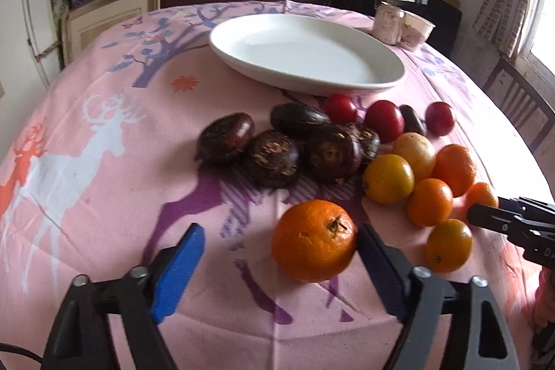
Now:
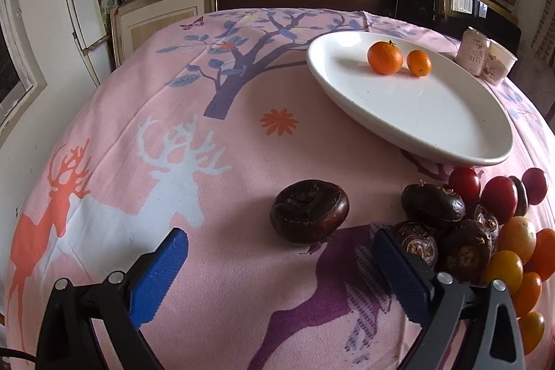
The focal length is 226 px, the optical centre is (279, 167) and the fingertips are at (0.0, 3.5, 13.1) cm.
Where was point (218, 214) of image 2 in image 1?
[134, 146]
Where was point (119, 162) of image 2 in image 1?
[69, 125]
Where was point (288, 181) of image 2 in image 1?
[183, 118]
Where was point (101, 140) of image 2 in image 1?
[55, 114]
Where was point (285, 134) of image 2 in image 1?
[187, 90]
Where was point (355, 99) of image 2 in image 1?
[240, 57]
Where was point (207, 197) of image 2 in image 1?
[128, 136]
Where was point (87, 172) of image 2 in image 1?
[44, 138]
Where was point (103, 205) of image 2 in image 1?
[56, 155]
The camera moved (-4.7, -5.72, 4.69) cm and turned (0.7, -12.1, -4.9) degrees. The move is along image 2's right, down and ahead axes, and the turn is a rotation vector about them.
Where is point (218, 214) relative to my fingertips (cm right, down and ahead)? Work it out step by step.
In image 1: (134, 146)
Lens distortion: too large to triangulate
Depth by eye: about 14.3 cm
Right of the camera: about -4.0 cm
Down from the camera: about 3.1 cm
Offset = (right, down, depth) - fingertips = (-4.0, 3.1, 14.3) - (0.0, 3.5, 13.1) = (-4.0, -0.4, 1.2) cm
If I closed now, would that point be between the fingertips? maybe
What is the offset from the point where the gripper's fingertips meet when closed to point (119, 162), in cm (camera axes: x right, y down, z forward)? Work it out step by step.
In image 1: (69, 125)
Lens distortion: too large to triangulate
Depth by eye: about 16.3 cm
Right of the camera: about -14.1 cm
Down from the camera: about -0.5 cm
Offset = (right, down, depth) - fingertips = (-14.1, -0.5, 16.3) - (0.0, 3.5, 13.1) = (-14.1, -4.0, 3.2) cm
If I closed now, would that point be between the fingertips? no
